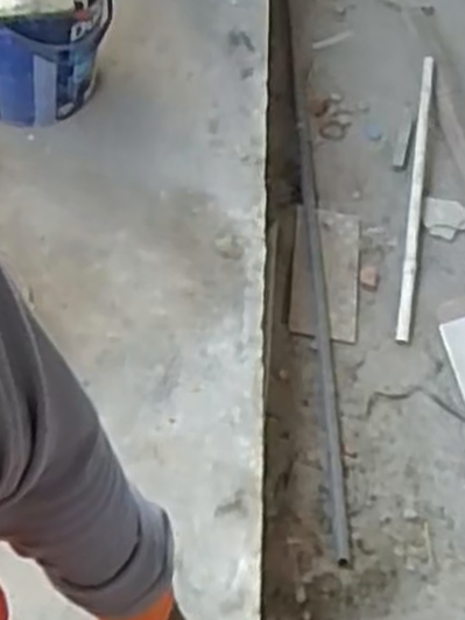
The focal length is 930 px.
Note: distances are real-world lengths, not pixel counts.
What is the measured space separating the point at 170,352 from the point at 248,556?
1.211 ft

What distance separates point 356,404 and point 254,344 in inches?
17.48

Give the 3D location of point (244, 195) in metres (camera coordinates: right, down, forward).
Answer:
(0.022, -0.227, 1.835)

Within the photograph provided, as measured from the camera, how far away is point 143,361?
64.38 inches

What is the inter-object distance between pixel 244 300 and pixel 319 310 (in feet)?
1.457

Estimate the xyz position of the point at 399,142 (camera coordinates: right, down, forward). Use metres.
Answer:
(0.423, -0.430, 2.414)

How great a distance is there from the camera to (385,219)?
227.9 cm

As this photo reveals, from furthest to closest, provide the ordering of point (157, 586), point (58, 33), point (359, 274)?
point (359, 274) → point (58, 33) → point (157, 586)

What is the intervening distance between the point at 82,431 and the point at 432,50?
2379 mm

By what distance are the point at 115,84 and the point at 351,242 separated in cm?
66.6

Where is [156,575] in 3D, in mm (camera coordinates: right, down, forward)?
(-49, 167, 600)

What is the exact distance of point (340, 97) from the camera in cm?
248.4

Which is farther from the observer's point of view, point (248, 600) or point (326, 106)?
point (326, 106)

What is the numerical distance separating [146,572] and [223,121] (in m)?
1.494

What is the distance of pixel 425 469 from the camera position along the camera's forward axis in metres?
1.958

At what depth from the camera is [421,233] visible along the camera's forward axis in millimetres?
2319

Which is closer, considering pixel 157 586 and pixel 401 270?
pixel 157 586

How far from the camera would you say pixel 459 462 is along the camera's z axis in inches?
77.81

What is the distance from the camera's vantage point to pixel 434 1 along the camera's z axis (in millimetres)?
2733

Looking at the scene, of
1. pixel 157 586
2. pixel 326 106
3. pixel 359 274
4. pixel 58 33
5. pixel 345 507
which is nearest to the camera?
pixel 157 586

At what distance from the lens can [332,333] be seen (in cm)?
207.5

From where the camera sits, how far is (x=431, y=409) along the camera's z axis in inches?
80.19
